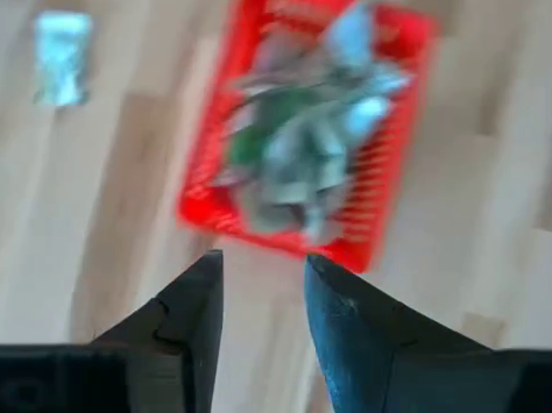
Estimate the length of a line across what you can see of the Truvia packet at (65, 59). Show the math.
Real size ≈ 3.5 cm
Edge pixels: (37, 59), (85, 59)
Apparent size = 85 - 37 = 48 px
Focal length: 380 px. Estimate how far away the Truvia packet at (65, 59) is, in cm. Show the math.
Distance from the camera = focal length × real size / apparent size = 380 × 3.5 / 48 = 27.7 cm
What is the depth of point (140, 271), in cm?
26.4
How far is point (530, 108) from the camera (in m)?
0.27
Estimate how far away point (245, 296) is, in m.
0.26
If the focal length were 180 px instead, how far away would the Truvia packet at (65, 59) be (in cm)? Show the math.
Distance from the camera = focal length × real size / apparent size = 180 × 3.5 / 48 = 13.1 cm
